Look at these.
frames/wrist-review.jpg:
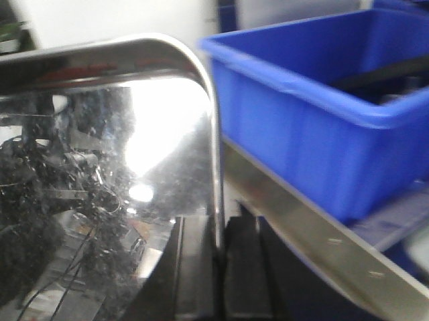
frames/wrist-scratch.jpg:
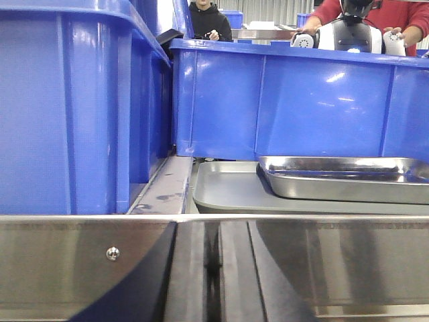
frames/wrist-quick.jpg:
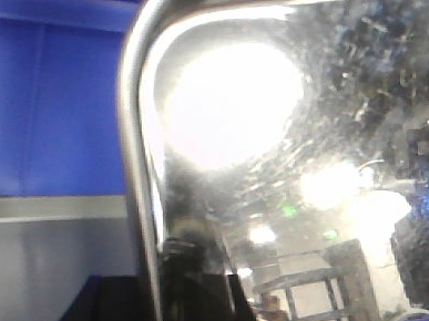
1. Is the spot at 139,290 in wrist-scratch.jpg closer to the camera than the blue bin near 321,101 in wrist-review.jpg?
Yes.
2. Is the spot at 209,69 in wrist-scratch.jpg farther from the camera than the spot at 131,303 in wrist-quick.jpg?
Yes.
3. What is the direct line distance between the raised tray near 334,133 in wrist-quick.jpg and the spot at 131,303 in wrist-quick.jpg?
Roughly 8.3 cm.
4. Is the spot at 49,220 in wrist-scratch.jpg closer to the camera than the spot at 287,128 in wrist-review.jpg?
Yes.
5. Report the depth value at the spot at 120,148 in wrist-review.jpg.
Roughly 16.2 cm.
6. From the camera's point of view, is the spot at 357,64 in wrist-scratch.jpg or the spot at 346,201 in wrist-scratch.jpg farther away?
The spot at 357,64 in wrist-scratch.jpg.
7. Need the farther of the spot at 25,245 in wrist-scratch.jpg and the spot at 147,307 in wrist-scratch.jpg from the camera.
The spot at 25,245 in wrist-scratch.jpg.
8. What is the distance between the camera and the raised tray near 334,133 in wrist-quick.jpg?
Roughly 16.0 cm.
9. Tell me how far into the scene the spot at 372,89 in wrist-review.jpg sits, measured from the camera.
Roughly 58.4 cm.
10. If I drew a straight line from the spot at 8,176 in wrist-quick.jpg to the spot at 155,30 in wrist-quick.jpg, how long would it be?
Roughly 28.9 cm.
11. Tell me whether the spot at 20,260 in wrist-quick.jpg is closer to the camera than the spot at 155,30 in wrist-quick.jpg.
No.
